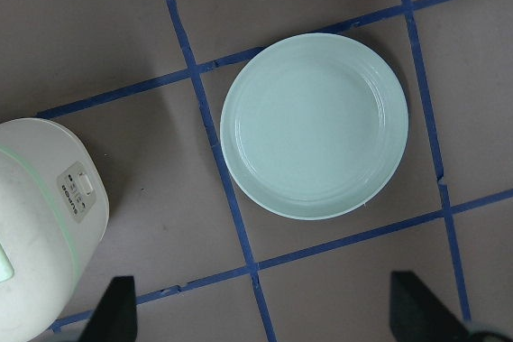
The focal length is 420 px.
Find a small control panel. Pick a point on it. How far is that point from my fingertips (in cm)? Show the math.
Where the fingertips would meet: pixel (259, 282), depth ~ 16.0 cm
Small control panel: pixel (77, 189), depth ~ 37.0 cm
Forward = object depth - fingertip depth = 37.0 - 16.0 = 21.0 cm
Right of the fingertips ~ -14.6 cm
Down from the fingertips ~ -0.6 cm
Straight-line distance = sqrt(forward**2 + right**2 + down**2) = sqrt(21.0**2 + (-14.6)**2 + (-0.6)**2) = 25.6 cm
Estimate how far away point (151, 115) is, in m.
0.458
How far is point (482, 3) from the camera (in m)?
0.448
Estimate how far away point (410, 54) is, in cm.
45.6
